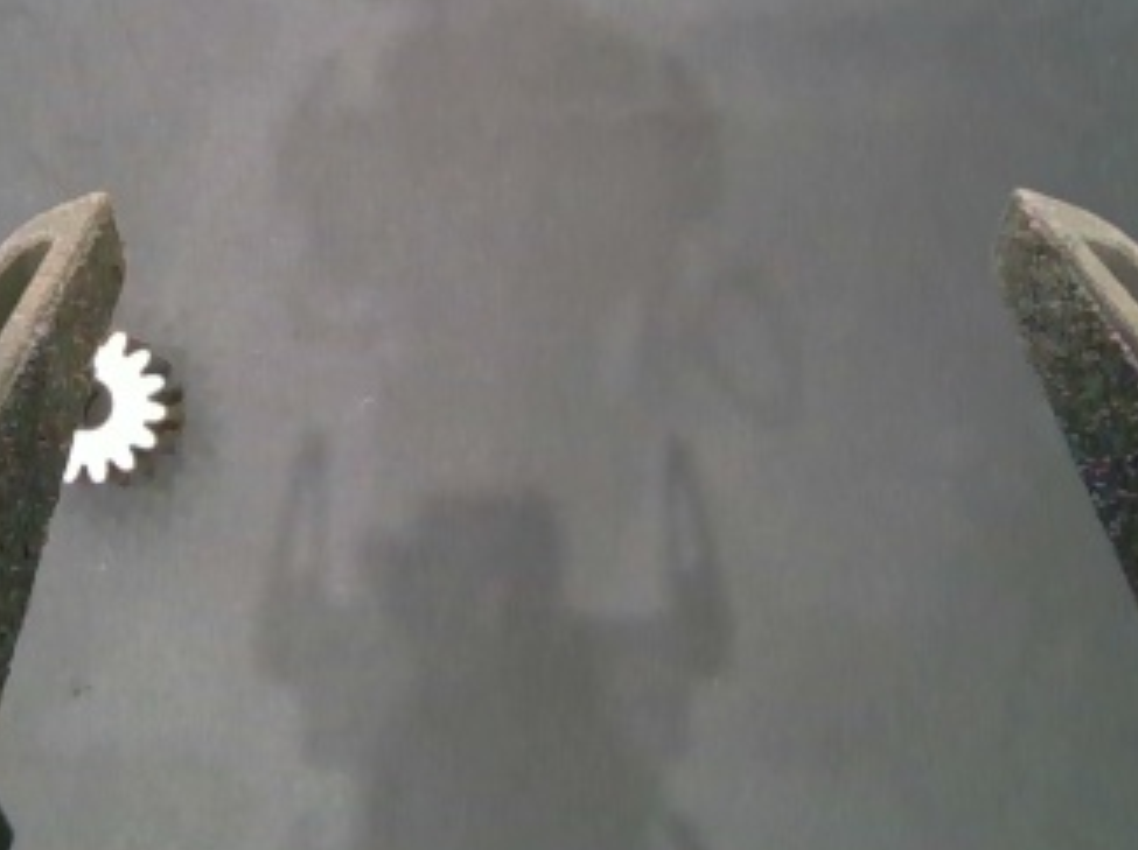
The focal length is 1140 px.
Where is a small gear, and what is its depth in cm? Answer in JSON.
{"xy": [131, 425], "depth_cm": 30.9}
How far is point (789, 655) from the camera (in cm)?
32.7
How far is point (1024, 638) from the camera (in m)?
0.33
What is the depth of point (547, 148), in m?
0.35
